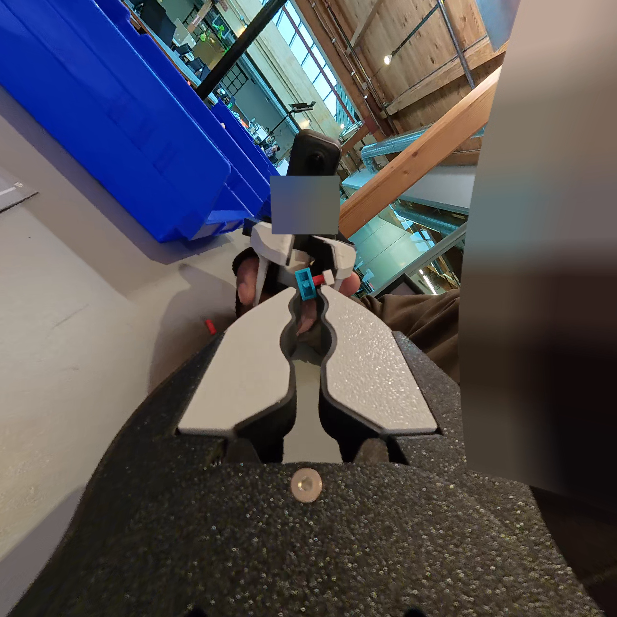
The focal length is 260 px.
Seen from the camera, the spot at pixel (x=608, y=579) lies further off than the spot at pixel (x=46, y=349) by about 0.032 metres.
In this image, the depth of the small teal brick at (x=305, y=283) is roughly 0.135 metres.
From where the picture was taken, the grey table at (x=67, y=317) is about 0.138 metres away.
